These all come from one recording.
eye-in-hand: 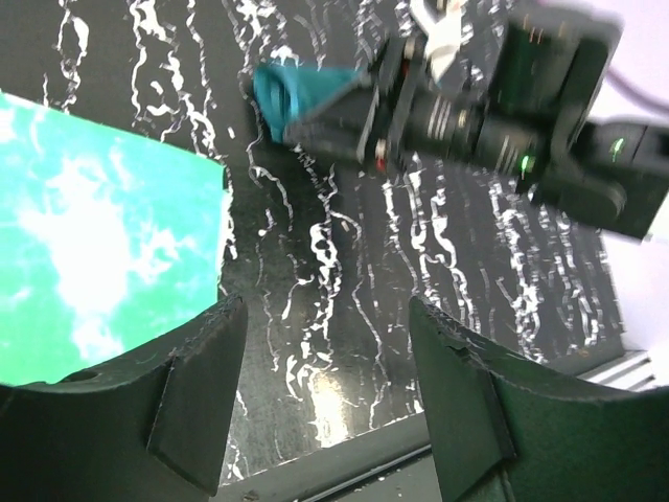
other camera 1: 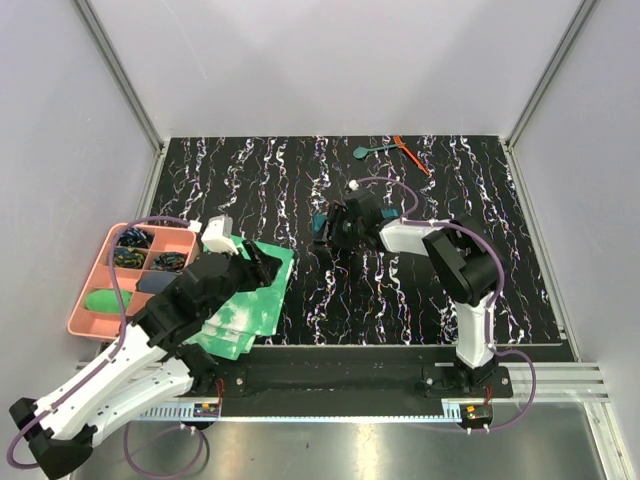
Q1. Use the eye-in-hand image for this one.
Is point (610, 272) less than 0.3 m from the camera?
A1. no

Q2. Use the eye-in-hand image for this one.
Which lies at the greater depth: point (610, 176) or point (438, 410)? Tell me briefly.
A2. Point (610, 176), by depth.

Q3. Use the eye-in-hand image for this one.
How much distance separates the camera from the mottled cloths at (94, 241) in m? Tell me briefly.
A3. The mottled cloths at (94, 241) sits about 0.272 m away.

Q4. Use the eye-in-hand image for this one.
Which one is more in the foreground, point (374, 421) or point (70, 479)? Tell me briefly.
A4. Looks like point (70, 479).

